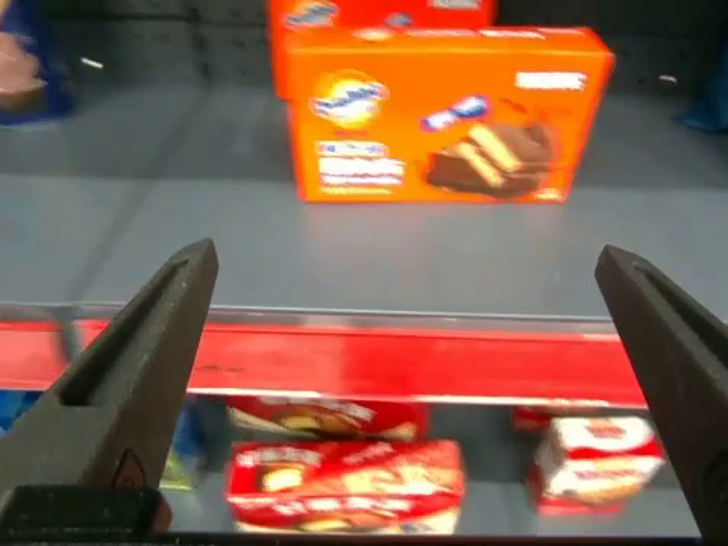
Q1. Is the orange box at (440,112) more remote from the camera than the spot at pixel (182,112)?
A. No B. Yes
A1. A

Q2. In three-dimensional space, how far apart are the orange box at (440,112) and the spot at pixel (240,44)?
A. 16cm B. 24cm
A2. B

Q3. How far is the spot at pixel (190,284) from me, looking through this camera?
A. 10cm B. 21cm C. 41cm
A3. A

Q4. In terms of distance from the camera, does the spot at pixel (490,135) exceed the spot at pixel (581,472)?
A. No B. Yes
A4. A

